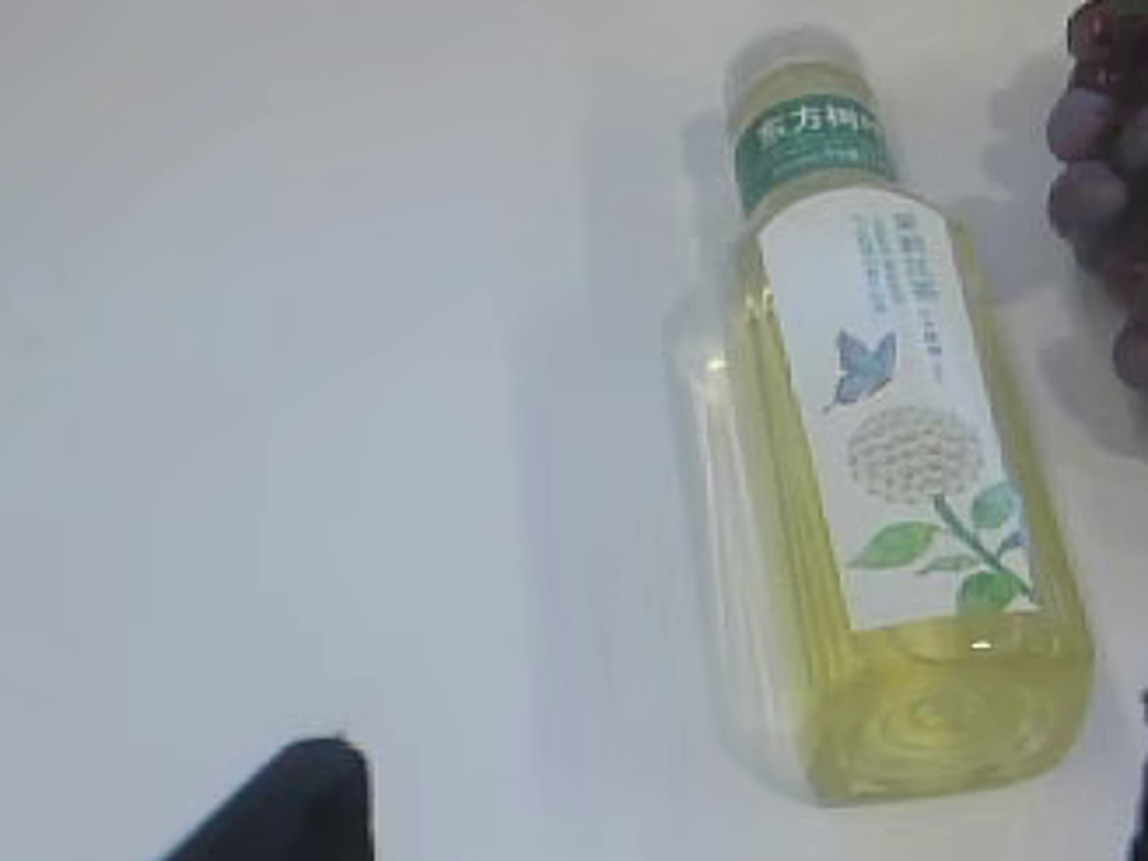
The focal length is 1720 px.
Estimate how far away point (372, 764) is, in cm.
38.1
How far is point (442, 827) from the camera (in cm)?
37.2
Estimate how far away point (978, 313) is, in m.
0.390
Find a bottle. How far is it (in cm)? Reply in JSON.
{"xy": [932, 610], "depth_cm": 33.8}
